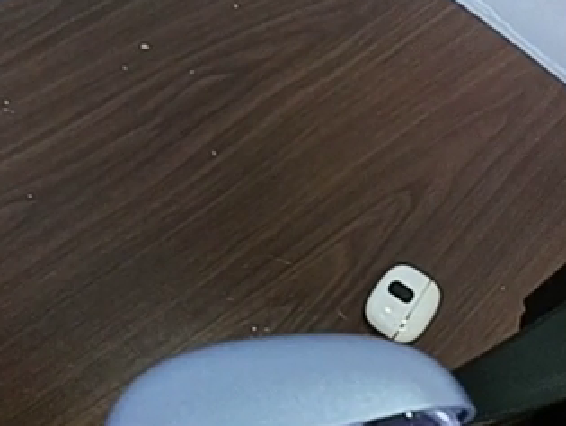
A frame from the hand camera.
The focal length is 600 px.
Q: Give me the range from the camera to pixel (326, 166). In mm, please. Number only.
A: 488
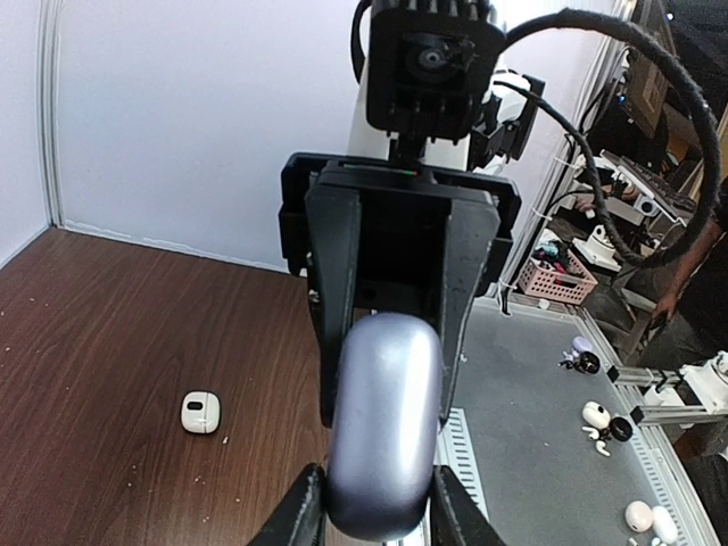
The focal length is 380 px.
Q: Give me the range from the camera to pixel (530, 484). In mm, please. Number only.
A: 436
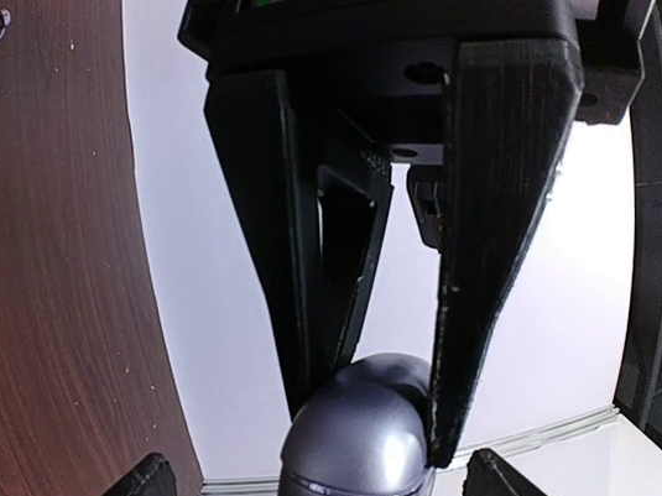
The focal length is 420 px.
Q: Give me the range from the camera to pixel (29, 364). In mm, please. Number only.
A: 285
